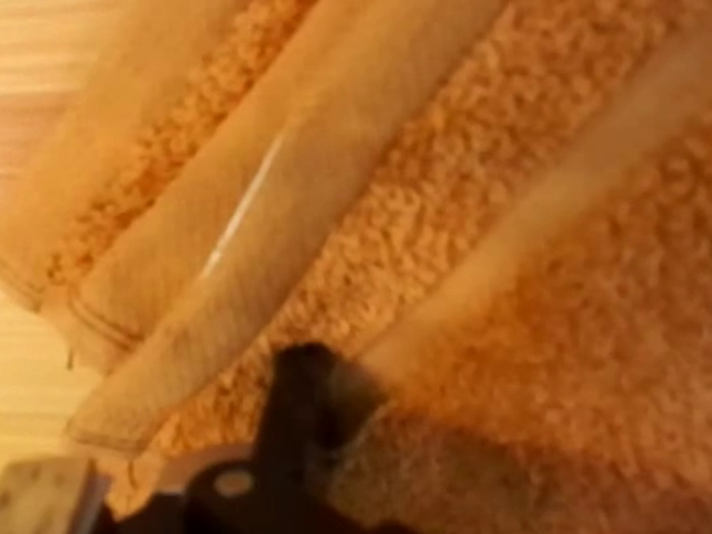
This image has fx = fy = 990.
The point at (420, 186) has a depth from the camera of 0.142 m.
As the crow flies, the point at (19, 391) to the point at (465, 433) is 0.086 m.
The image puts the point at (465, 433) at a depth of 0.153 m.
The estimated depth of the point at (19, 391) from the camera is 0.188 m.
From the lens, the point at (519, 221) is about 0.140 m away.
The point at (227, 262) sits 0.152 m from the camera.
